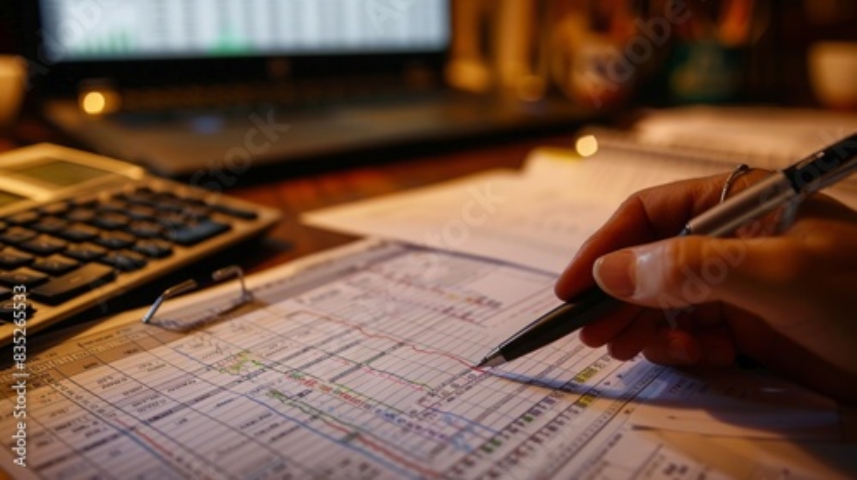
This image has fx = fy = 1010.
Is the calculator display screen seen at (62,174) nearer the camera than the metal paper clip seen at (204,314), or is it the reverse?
The metal paper clip.
